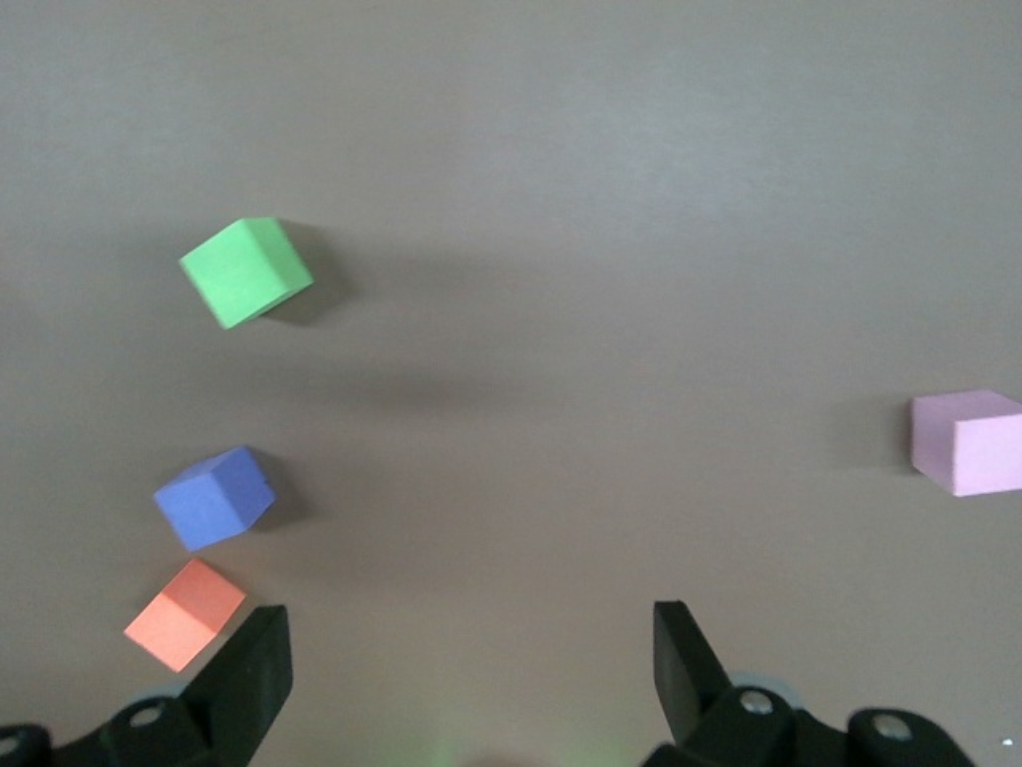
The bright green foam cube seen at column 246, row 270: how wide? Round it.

approx. 0.08 metres

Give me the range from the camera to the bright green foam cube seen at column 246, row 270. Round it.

approx. 0.45 metres

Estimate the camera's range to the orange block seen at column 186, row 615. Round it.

approx. 0.54 metres

